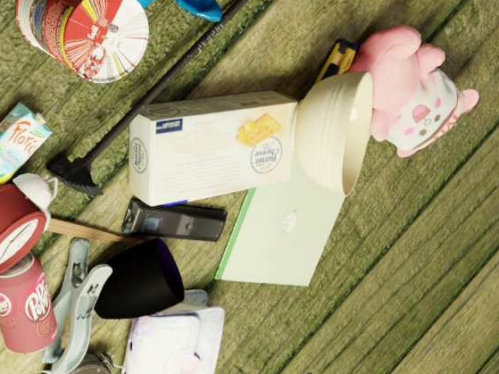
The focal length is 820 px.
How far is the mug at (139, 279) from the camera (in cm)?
100.0
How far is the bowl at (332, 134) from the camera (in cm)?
99.2
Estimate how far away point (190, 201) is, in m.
1.01
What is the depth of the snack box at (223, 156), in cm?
97.7
